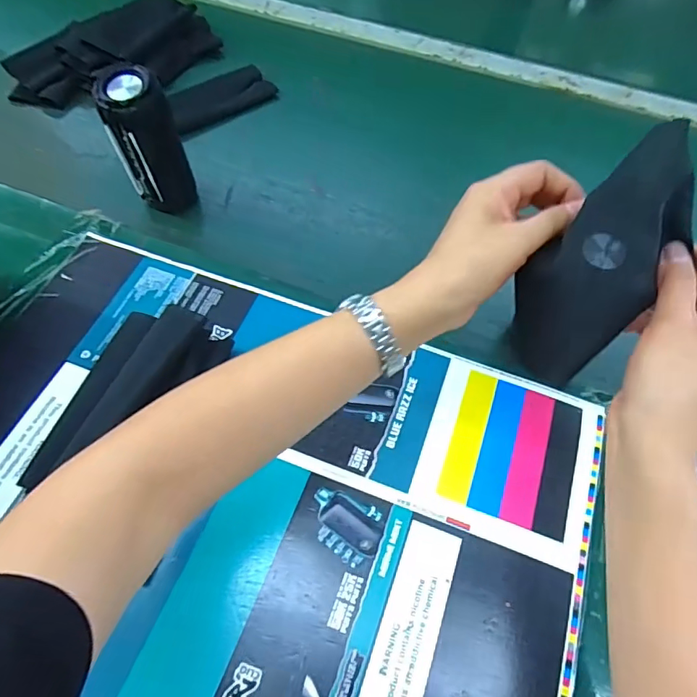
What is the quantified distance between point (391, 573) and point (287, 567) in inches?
3.17

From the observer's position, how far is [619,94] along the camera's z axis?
2.354ft

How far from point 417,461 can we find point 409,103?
20.66 inches

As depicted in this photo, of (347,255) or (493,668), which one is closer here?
(493,668)

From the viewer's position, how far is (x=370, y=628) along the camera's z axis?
1.161 feet

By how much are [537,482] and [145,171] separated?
0.480m

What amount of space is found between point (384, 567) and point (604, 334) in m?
0.233

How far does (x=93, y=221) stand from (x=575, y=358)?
1.616 ft

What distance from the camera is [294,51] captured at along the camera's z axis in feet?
2.371

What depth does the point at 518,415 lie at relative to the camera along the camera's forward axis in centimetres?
44.5

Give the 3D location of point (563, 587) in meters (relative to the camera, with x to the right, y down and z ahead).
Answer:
(0.164, 0.183, 0.372)

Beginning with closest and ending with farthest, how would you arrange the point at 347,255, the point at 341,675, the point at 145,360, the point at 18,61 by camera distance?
the point at 341,675
the point at 145,360
the point at 347,255
the point at 18,61

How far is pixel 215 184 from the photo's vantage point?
1.916 feet

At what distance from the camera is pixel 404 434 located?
43.2cm

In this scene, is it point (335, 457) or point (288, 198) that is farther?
point (288, 198)

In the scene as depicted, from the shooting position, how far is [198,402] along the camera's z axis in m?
0.282

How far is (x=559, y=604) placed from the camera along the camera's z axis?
366 millimetres

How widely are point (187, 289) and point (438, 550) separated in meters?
0.343

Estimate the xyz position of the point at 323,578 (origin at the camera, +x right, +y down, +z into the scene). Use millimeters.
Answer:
(-19, 176, 371)

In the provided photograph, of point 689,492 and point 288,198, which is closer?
point 689,492

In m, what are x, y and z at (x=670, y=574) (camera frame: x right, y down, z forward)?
(0.171, 0.120, 0.259)

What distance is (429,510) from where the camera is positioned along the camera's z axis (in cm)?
39.9

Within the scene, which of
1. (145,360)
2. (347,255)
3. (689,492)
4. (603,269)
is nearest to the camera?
(689,492)
